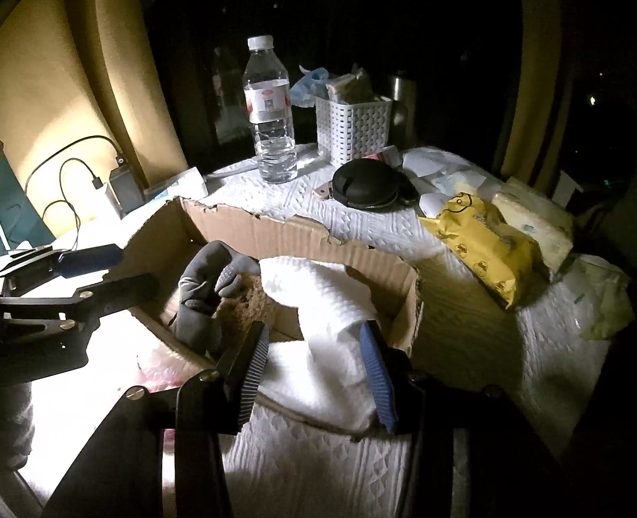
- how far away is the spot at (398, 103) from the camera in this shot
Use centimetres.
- 37.8 cm
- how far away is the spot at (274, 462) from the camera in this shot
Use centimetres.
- 14.9 cm
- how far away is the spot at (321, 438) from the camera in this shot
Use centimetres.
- 16.3 cm
